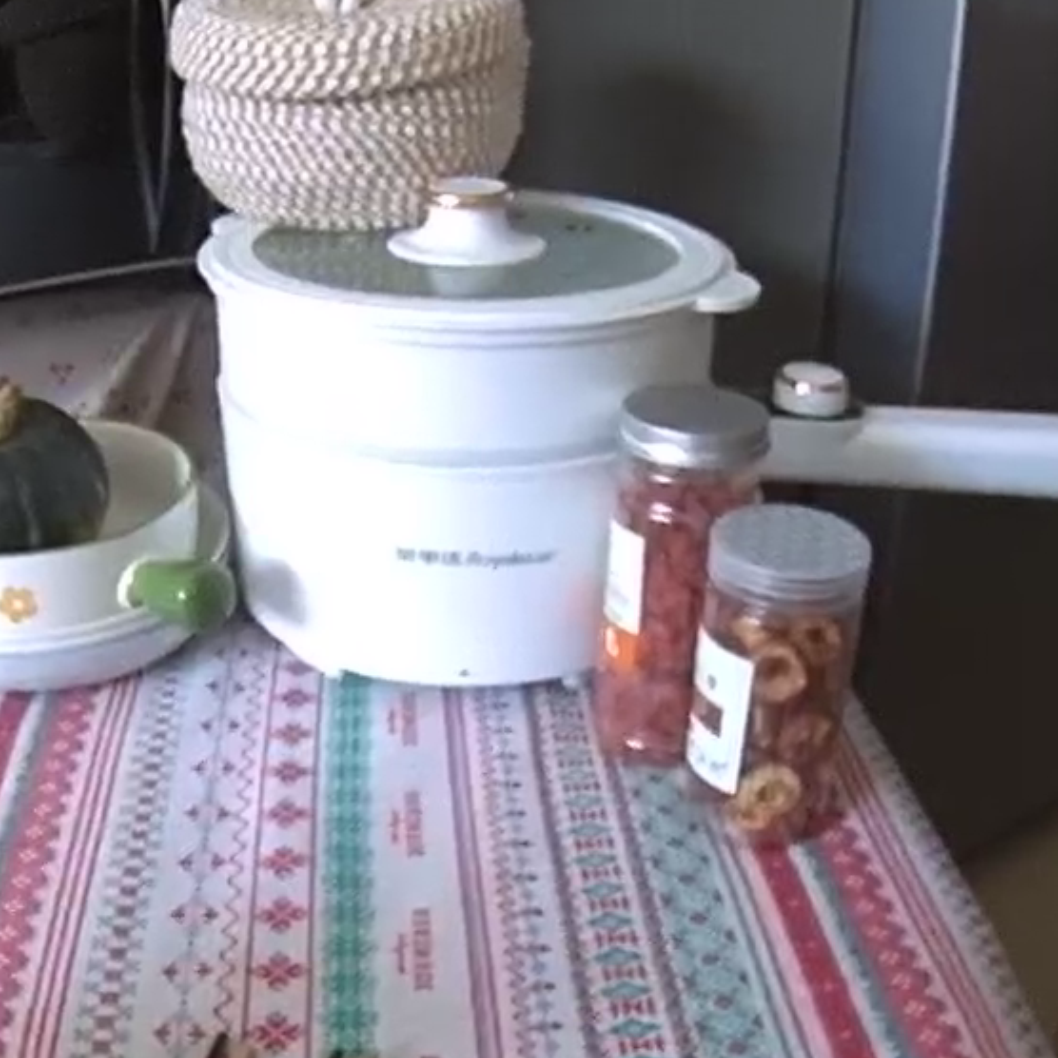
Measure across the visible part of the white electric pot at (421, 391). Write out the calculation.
Real size ≈ 22.0 cm
Opposite edges: (466, 181), (531, 681)
Apparent size = √((531 - 466)² + (681 - 181)²) = 504 px
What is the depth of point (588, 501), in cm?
57.2
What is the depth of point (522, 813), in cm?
54.9
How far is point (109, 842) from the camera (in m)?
0.519
